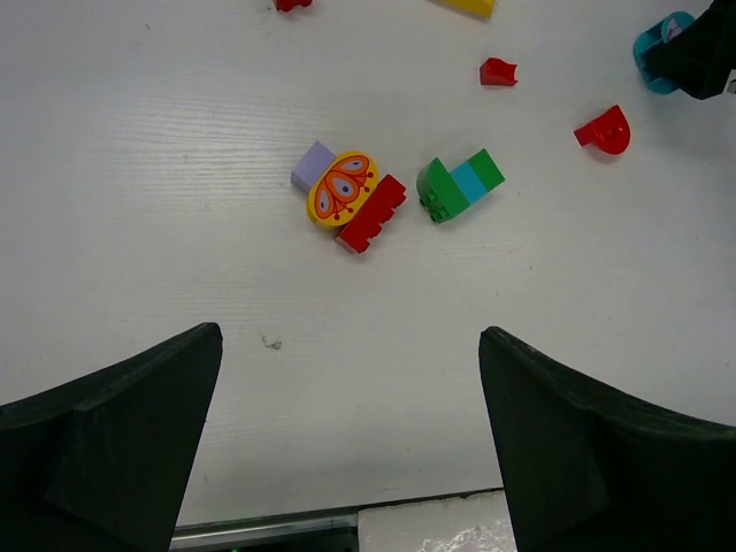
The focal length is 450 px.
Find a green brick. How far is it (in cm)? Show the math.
Position in the image: (481, 161)
Opposite edges: (476, 154), (496, 185)
Size in pixels = √((496 - 476)² + (185 - 154)²) = 37 px
Actual size ≈ 3.0 cm
Depth = focal length · actual size / size in pixels = 450 · 3.0 / 37 = 36.5 cm
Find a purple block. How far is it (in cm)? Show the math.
Position in the image: (317, 160)
Opposite edges: (296, 187), (326, 149)
Size in pixels = √((326 - 296)² + (187 - 149)²) = 48 px
Actual size ≈ 3.7 cm
Depth = focal length · actual size / size in pixels = 450 · 3.7 / 48 = 34.7 cm
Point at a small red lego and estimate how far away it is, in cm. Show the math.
Position in the image: (610, 131)
Opposite edges: (595, 119), (618, 154)
Size in pixels = √((618 - 595)² + (154 - 119)²) = 42 px
Actual size ≈ 3.8 cm
Depth = focal length · actual size / size in pixels = 450 · 3.8 / 42 = 40.7 cm
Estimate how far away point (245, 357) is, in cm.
35.5
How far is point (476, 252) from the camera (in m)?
0.391
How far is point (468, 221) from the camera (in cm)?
39.0
